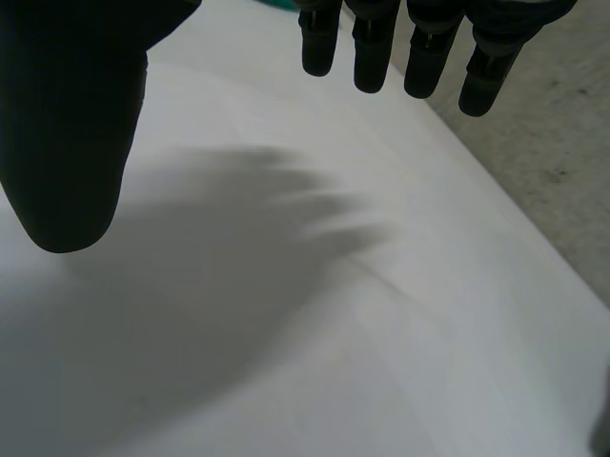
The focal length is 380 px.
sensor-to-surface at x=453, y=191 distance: 0.41 m
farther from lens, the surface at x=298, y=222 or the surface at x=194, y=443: the surface at x=298, y=222
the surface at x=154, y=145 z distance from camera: 0.17 m
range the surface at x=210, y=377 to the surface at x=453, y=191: 0.36 m
